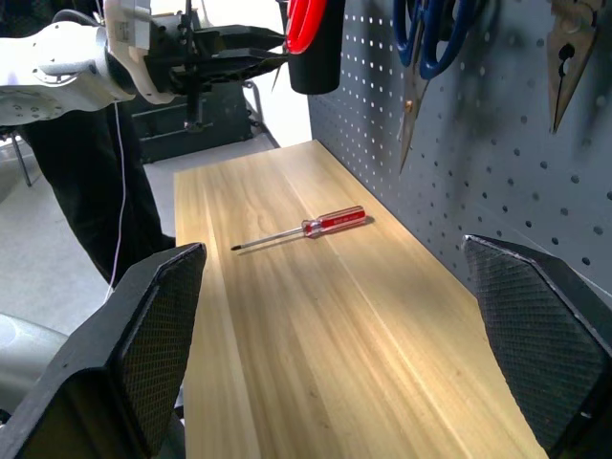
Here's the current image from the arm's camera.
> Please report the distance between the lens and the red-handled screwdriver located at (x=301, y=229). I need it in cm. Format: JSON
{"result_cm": 48.0}
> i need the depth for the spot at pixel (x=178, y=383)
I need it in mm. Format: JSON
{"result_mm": 78}
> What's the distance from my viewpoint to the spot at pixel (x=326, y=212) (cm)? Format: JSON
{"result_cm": 51.1}
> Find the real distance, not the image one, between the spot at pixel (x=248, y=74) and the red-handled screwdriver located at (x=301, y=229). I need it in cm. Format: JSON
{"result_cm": 20.3}
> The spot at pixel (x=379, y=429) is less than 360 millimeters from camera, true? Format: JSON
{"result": true}
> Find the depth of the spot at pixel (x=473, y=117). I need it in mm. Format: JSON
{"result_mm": 294}
